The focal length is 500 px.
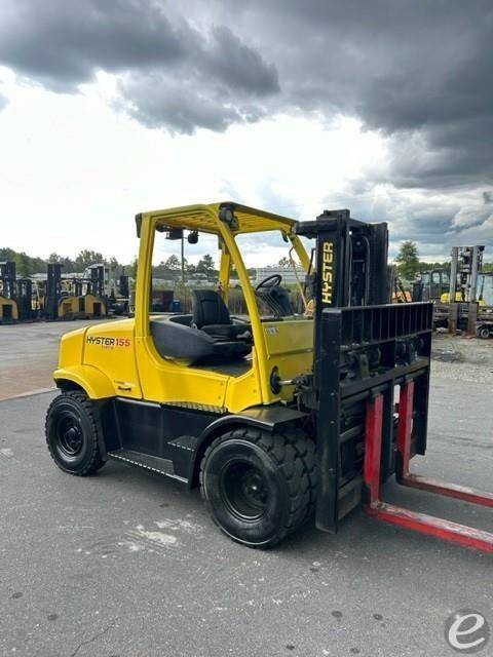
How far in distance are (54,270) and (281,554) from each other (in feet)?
85.6

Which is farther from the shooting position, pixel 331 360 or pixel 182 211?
pixel 182 211

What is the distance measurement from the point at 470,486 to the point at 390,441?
1.31 m

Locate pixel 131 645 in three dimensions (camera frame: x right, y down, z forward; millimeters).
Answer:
(-569, 1573, 2500)

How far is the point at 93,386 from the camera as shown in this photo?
451 cm

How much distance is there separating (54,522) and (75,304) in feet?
85.7

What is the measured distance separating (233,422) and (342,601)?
1.25m

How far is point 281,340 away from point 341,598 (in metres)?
1.70

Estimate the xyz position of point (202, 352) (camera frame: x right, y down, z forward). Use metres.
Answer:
(-0.35, 0.19, 3.99)

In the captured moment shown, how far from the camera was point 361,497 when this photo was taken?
3.50 metres

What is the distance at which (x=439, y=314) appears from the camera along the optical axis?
20.4 m

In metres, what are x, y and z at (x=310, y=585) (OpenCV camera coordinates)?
(0.38, 1.53, 3.00)

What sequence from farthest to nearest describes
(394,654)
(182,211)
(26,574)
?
(182,211) > (26,574) > (394,654)

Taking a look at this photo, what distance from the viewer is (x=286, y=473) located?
10.5ft

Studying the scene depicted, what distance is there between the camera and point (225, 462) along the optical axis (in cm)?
347

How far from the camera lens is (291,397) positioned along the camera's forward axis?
3.74 metres

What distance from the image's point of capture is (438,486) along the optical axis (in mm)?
4000

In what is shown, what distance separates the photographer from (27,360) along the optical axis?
12.4 m

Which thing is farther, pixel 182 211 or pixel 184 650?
pixel 182 211

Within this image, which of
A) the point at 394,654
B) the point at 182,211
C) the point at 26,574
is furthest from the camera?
the point at 182,211

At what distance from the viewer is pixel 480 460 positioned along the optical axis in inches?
205

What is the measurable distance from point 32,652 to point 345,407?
7.12ft

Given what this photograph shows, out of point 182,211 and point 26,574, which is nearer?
point 26,574
